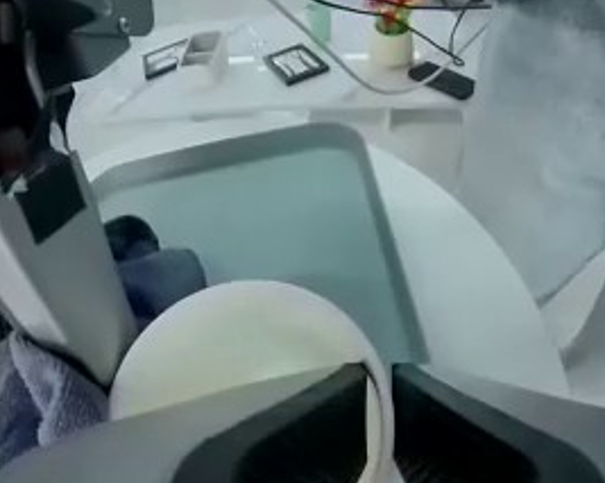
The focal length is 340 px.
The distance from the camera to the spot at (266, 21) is 95.6 centimeters.
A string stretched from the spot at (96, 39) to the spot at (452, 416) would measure 15.3 centimeters.
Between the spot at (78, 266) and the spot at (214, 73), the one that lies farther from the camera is the spot at (214, 73).
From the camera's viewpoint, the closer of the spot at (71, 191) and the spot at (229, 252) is the spot at (71, 191).
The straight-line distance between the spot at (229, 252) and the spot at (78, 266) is 14.6 centimeters.
